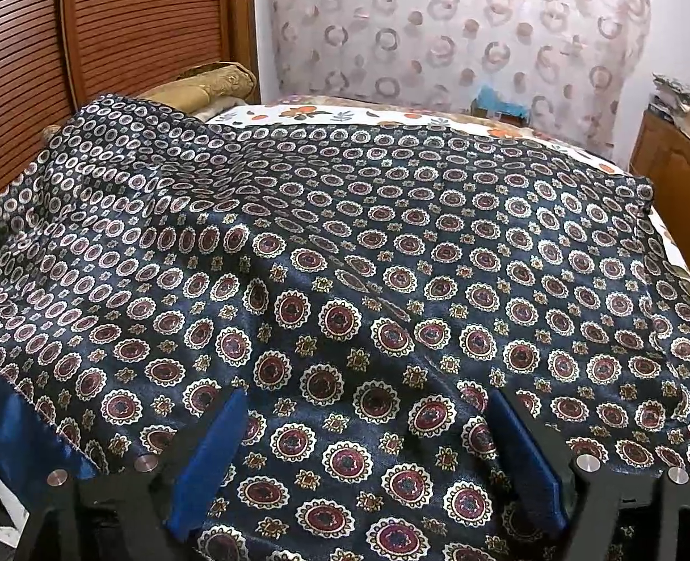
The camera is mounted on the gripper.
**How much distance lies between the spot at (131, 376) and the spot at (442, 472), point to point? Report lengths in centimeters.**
11.7

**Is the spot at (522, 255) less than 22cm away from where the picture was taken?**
yes

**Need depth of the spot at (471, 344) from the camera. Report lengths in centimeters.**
13.4

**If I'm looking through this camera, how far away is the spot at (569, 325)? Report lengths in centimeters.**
13.9

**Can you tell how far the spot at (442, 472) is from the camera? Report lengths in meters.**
0.095

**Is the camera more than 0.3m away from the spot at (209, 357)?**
no

